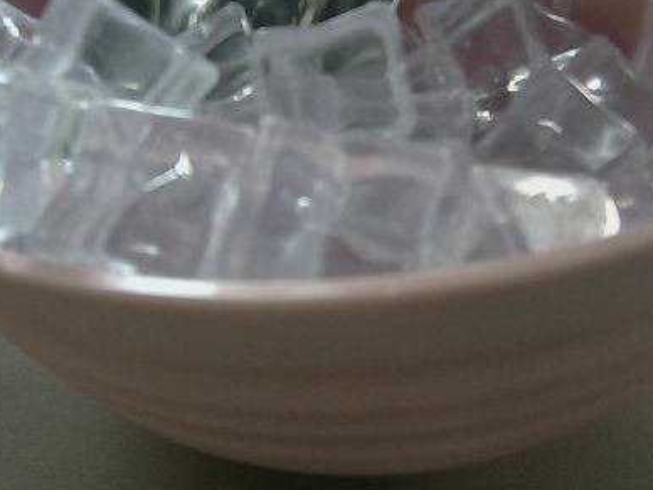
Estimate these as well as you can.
Question: Guess how far the spot at pixel 258,266 is from the lens. Give it in meters. Format: JSON
Answer: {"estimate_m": 0.12}

Question: Under 0.4 m from the camera, the spot at pixel 71,487? Format: JSON
Answer: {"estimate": true}

Question: Say how far the spot at pixel 631,266 is from the spot at pixel 258,266. Give it in meters. Format: JSON
Answer: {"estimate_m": 0.05}

Question: In this image, which is closer: the spot at pixel 504,293 or the spot at pixel 460,425? Format: JSON
Answer: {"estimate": "spot at pixel 504,293"}

Question: Estimate the true distance between the spot at pixel 71,487 and the spot at pixel 460,425. Give it in meters. Format: JSON
Answer: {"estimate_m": 0.12}

